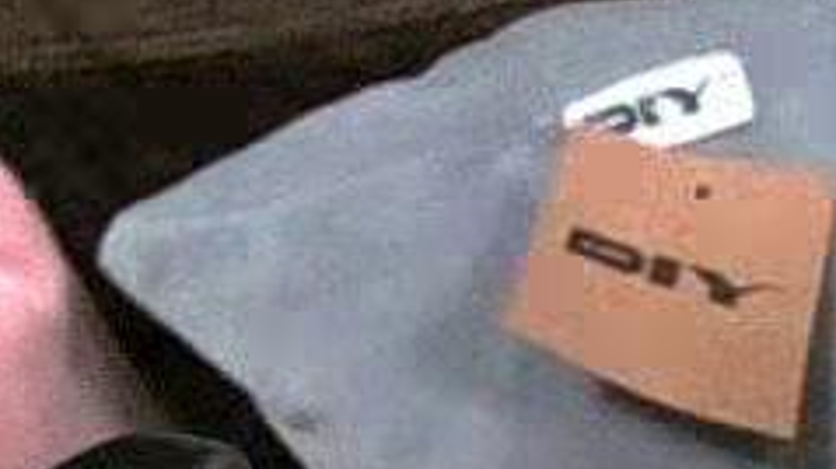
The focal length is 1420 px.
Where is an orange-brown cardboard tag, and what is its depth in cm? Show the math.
Location: (673, 278)
Edge pixels: (529, 256), (818, 308)
Apparent size = sqrt((818 - 529)^2 + (308 - 256)^2) = 294 px
True size ≈ 4.4 cm
Distance from the camera = focal length * true size / apparent size = 1420 * 4.4 / 294 = 21.3 cm
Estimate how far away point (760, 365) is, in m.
0.207
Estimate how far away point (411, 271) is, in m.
0.225
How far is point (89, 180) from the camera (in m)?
0.318
